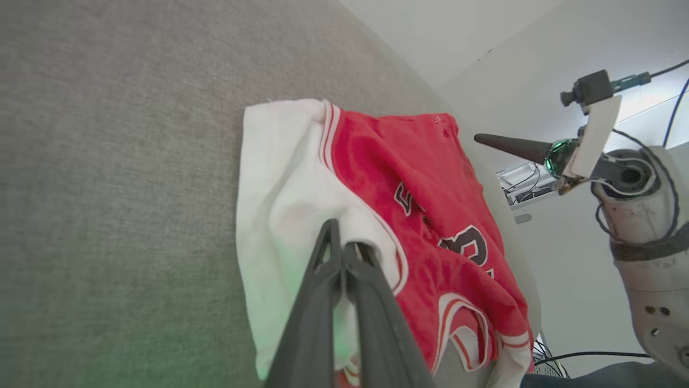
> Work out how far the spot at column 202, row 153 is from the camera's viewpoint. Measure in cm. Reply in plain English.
Seen from the camera, the spot at column 202, row 153 lies at a depth of 12.3 cm.
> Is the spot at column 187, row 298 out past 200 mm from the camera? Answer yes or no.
No
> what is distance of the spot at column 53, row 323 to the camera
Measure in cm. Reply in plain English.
From where the picture was taken, the spot at column 53, row 323 is about 7.8 cm away.
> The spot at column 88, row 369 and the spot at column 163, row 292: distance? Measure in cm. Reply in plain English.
The Euclidean distance from the spot at column 88, row 369 to the spot at column 163, row 292 measures 3.1 cm.
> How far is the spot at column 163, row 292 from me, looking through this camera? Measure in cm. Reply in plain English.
The spot at column 163, row 292 has a depth from the camera of 10.0 cm.
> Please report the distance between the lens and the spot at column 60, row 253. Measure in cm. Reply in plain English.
From the viewpoint of this photo, the spot at column 60, row 253 is 8.4 cm away.
